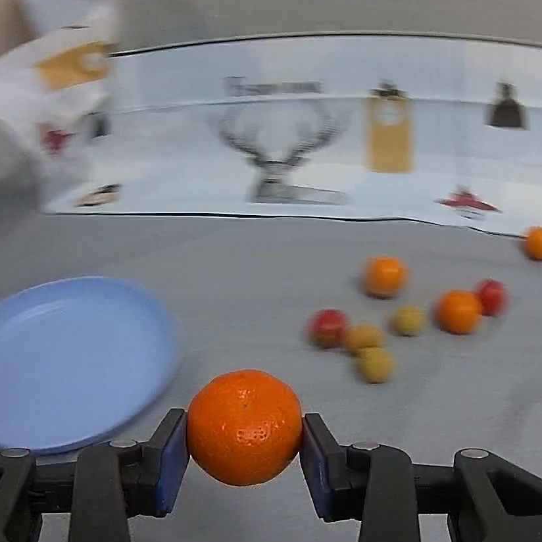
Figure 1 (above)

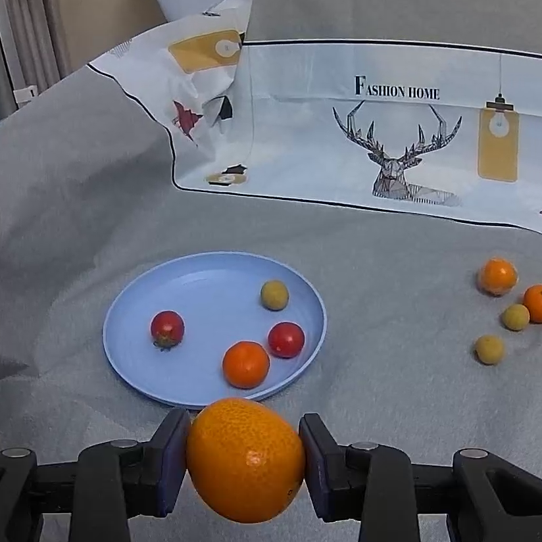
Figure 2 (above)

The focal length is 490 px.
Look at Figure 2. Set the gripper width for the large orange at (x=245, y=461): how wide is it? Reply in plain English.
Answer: I'd put it at 3.2 cm.
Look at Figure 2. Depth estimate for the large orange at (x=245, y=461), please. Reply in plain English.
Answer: Its depth is about 11.4 cm.
